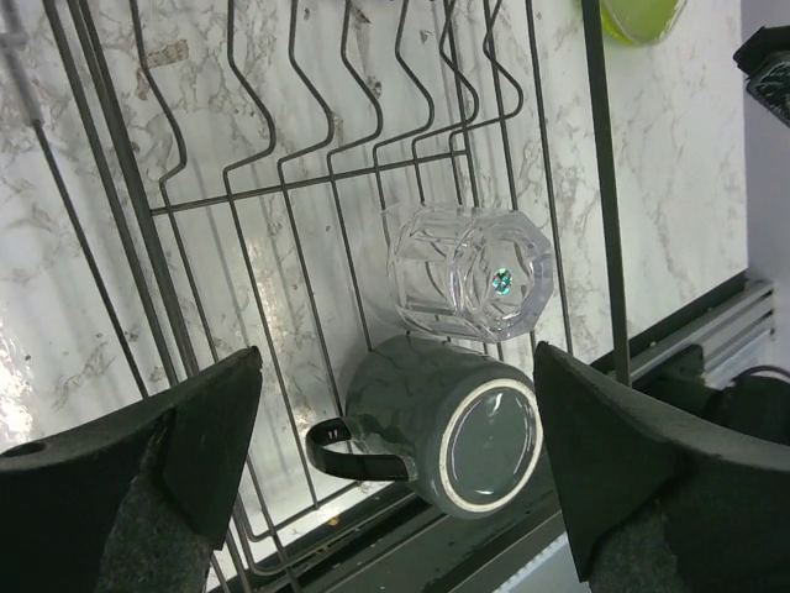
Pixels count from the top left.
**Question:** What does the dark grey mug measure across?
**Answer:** 7.9 cm

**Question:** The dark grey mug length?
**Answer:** 11.6 cm

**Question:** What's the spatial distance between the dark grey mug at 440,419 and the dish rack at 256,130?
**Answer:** 19.0 cm

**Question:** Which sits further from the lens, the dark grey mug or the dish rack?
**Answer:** The dish rack

